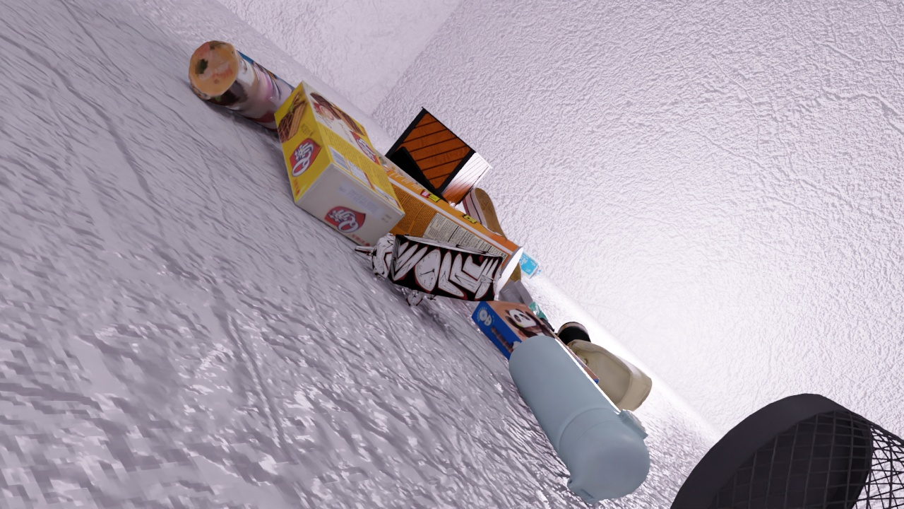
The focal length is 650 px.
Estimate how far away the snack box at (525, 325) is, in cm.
79.0
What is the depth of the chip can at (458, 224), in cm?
83.4
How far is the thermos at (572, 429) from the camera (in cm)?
59.3
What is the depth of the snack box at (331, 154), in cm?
76.8
